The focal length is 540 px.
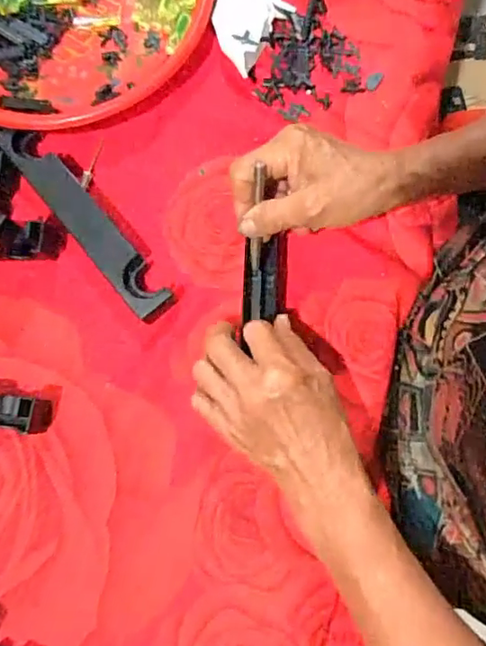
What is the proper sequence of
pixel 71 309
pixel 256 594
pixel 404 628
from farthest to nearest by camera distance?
pixel 71 309 > pixel 256 594 > pixel 404 628

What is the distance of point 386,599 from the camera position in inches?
12.59

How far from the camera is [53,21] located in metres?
0.453

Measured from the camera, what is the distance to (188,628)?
1.234ft

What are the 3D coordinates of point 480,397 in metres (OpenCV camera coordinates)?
(0.127, 0.039, 0.287)

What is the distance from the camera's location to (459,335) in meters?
0.331

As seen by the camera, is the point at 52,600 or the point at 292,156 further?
the point at 52,600

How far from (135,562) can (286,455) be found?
137 mm

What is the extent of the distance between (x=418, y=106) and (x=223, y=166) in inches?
6.82

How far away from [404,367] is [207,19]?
327 millimetres

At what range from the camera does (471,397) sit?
11.71 inches

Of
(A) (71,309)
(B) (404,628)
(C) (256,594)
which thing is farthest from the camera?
(A) (71,309)

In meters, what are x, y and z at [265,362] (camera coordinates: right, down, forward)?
(0.014, 0.023, 0.332)

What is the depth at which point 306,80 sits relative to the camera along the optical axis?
43.0 centimetres

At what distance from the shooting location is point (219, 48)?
429mm

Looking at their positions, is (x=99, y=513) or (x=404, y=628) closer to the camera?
(x=404, y=628)

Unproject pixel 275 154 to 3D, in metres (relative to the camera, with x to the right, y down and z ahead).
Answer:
(0.021, -0.107, 0.328)

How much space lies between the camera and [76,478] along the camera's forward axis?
1.315ft

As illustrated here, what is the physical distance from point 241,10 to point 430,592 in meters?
0.441

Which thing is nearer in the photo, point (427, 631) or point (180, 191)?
point (427, 631)

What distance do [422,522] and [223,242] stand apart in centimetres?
24.8

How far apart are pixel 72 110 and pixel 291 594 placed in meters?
0.399

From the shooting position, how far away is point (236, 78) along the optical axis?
1.423ft
